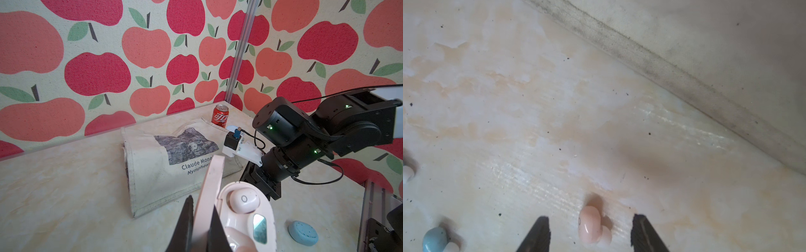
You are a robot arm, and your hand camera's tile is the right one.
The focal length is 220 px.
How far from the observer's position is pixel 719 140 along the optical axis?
0.471ft

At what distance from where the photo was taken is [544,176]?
0.508 ft

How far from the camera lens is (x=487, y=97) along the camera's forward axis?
15.0 centimetres

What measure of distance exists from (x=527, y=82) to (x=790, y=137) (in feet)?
0.560

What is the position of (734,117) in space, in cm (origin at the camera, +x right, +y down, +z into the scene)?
(8.0, -0.6, 14.1)

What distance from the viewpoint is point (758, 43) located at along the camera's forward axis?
0.116 metres

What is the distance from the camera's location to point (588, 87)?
0.144 m

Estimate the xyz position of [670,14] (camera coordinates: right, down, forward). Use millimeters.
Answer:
(36, -57, 116)

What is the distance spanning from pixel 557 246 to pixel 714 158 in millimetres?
123

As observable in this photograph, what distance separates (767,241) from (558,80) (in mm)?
166

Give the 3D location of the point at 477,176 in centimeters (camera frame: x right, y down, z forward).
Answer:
(-9.6, 3.5, 15.8)

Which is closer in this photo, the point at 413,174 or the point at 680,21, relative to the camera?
the point at 680,21

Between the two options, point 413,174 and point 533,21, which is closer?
point 533,21

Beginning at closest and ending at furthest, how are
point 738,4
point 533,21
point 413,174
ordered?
point 738,4 → point 533,21 → point 413,174

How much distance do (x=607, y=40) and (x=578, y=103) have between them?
0.144 ft

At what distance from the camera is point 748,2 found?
96mm

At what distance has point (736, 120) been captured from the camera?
14.1 centimetres

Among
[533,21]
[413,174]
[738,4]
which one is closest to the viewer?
[738,4]

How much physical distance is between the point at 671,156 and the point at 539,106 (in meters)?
0.095

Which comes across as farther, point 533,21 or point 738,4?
point 533,21

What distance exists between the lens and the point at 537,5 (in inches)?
5.45

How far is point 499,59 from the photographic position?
14.5 cm

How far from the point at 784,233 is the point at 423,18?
283mm
